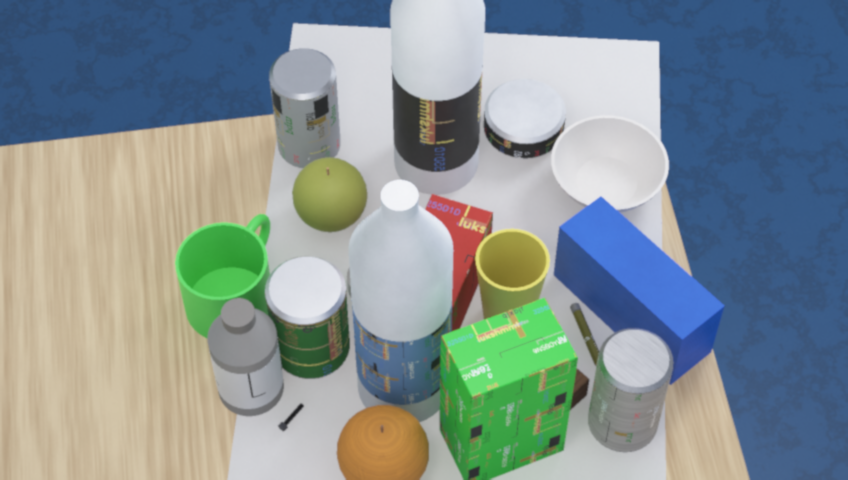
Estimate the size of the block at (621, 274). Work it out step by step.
Physical size ≈ 18.6 cm
Opposite edges: (565, 222), (707, 354)
Size in pixels = √((707 − 565)² + (354 − 222)²) = 194 px
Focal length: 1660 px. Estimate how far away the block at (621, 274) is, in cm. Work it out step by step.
Depth = focal length × physical size / size in pixels = 1660 × 18.6 / 194 = 159.2 cm
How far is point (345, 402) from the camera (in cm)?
157.8
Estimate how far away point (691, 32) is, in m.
3.004
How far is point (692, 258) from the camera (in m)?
2.732
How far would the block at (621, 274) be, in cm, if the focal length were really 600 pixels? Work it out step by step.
Depth = focal length × physical size / size in pixels = 600 × 18.6 / 194 = 57.5 cm
